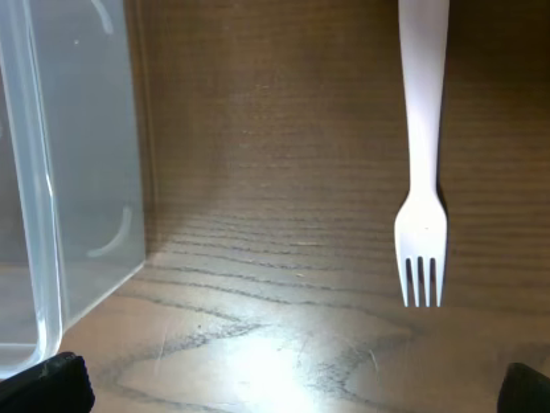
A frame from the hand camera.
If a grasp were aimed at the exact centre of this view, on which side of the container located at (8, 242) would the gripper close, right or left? right
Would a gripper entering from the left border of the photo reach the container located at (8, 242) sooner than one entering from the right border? yes
